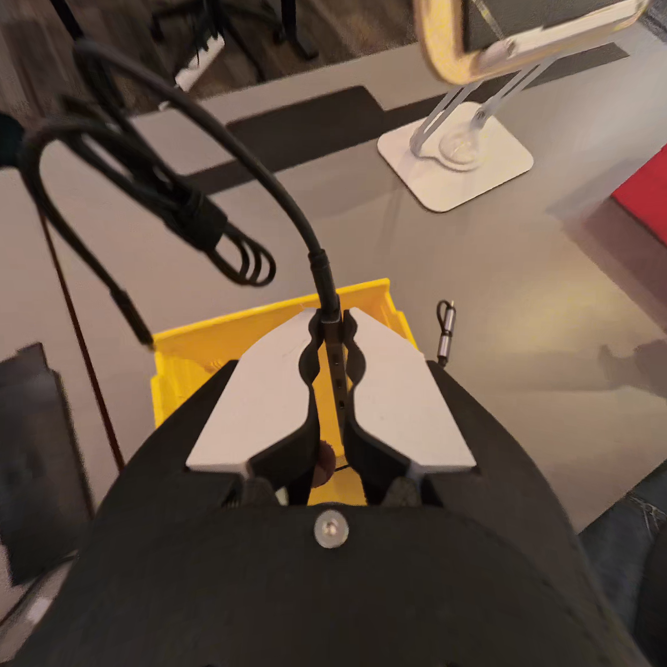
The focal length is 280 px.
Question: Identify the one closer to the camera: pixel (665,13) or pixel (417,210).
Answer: pixel (417,210)

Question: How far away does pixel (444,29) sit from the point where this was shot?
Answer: 244 mm

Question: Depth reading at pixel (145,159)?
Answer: 89 mm

